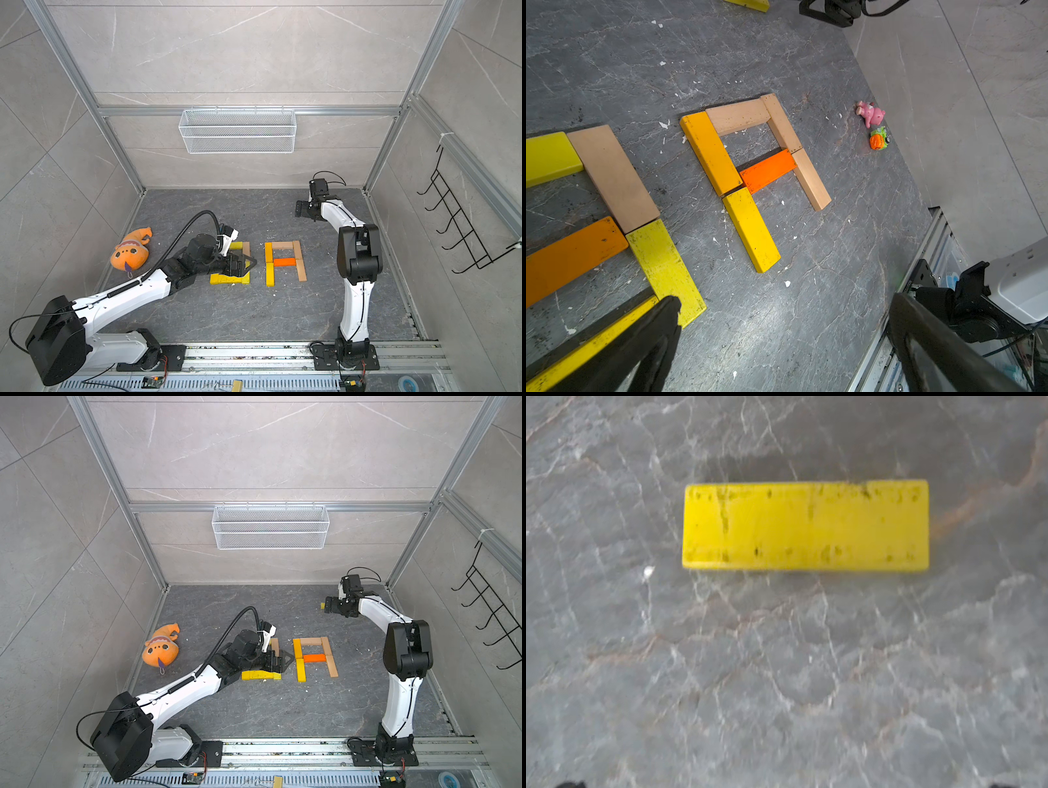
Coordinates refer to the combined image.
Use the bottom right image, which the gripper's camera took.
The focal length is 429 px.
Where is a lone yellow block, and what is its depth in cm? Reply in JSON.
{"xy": [806, 526], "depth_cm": 15.6}
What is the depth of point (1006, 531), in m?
0.161
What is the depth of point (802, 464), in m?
0.174
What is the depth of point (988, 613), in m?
0.159
